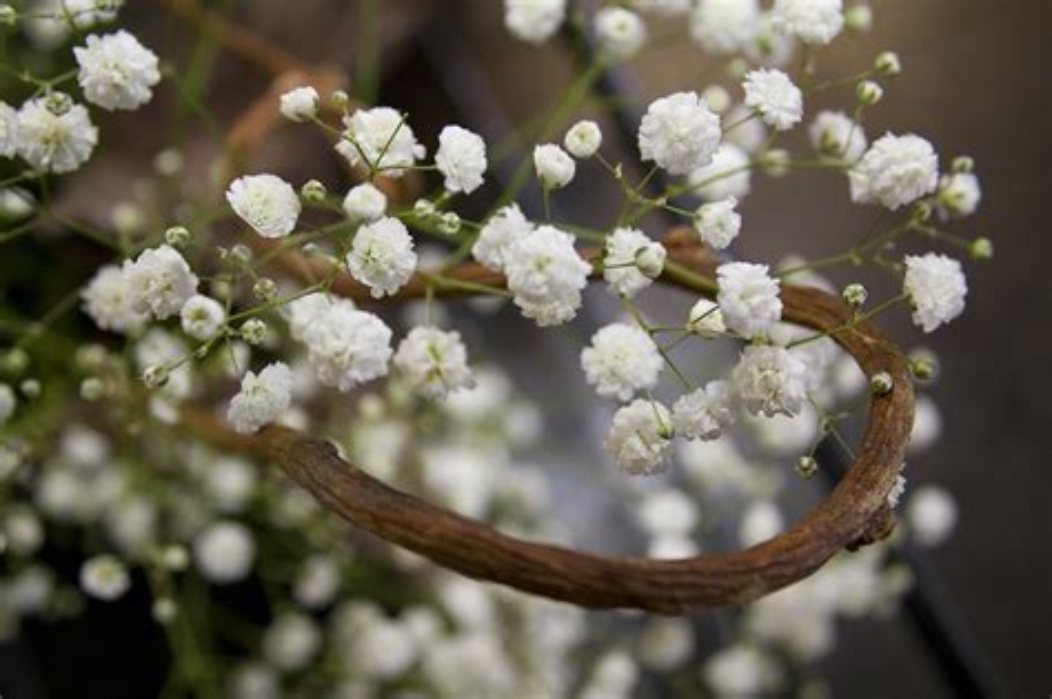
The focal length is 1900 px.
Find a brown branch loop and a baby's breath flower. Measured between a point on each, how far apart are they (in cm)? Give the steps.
Brown branch loop: at (624, 573), depth ≈ 17.3 cm
Baby's breath flower: at (116, 72), depth ≈ 19.0 cm
Difference in the image plane ≈ 6.9 cm
Depth difference = 19.0 − 17.3 = 1.7 cm
Total distance = √(difference in the image plane² + depth difference²) = √(6.9² + 1.7²) = 7.1 cm
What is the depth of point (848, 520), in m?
0.173
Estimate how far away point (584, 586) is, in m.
0.174
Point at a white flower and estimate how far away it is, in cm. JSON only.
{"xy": [547, 276], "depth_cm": 17.3}
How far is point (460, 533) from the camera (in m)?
0.176
